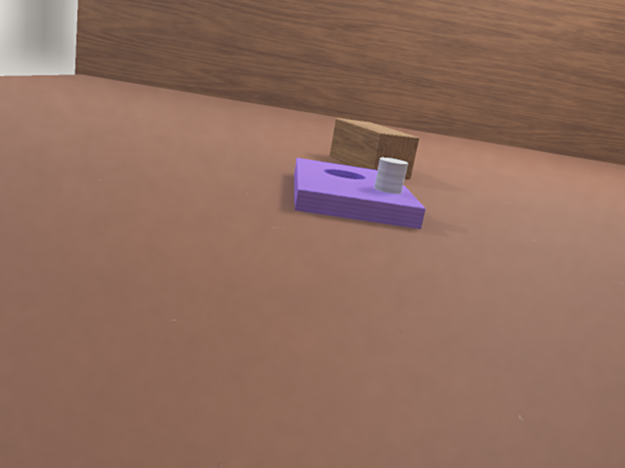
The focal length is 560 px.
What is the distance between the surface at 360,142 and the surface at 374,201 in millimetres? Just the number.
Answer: 205
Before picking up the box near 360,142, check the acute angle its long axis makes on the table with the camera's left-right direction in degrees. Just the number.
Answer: 67
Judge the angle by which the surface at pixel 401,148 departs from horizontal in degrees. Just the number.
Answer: 90
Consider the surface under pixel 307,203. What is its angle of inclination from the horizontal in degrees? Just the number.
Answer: 90
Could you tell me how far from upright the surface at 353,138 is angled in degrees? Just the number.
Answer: 0
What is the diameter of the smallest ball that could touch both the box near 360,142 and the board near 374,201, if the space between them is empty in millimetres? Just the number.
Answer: 50
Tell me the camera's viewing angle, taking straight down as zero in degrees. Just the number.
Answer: 74
